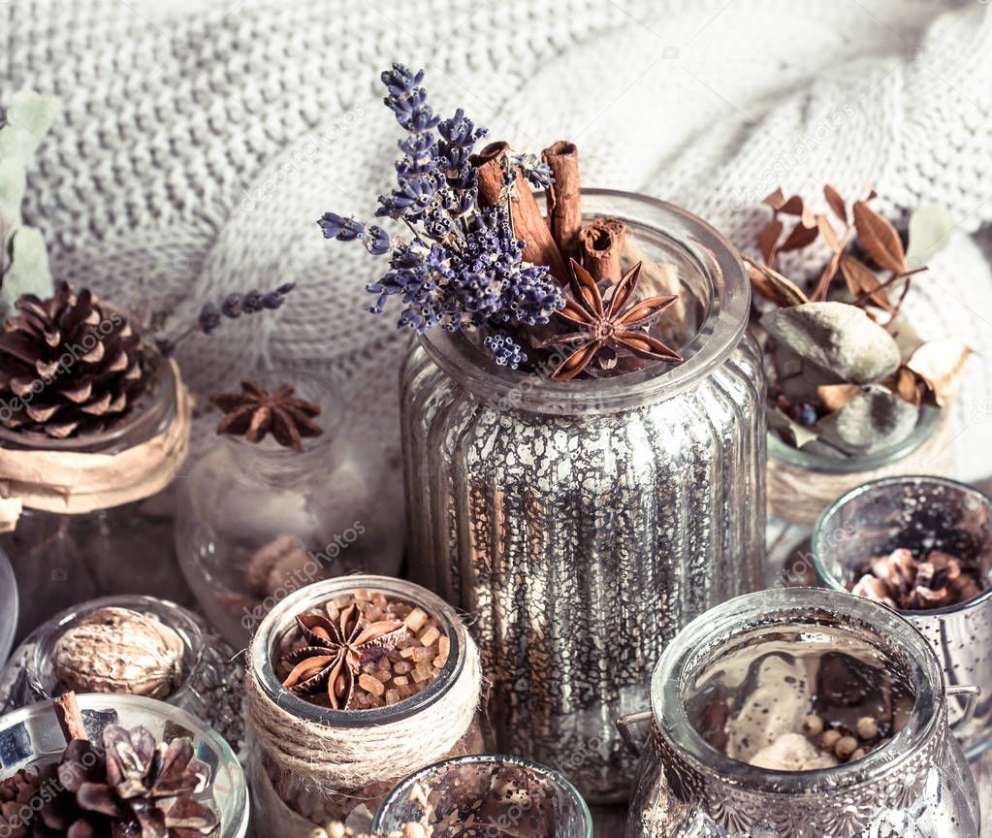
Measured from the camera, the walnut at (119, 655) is 24.7 in away.
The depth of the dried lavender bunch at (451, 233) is 23.0 in.
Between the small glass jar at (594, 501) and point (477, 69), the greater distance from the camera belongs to point (477, 69).
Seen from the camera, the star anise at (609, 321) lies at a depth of 23.5 in.
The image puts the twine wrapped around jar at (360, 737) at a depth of 23.0 in.
